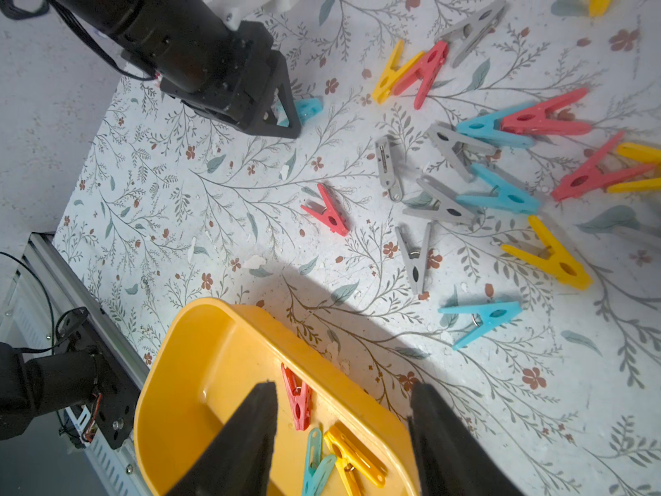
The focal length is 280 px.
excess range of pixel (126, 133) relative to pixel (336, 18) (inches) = 6
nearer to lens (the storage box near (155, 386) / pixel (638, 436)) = pixel (638, 436)
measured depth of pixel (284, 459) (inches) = 11
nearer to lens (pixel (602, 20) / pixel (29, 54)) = pixel (602, 20)
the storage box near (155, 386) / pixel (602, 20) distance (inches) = 18
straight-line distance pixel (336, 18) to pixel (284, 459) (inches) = 17
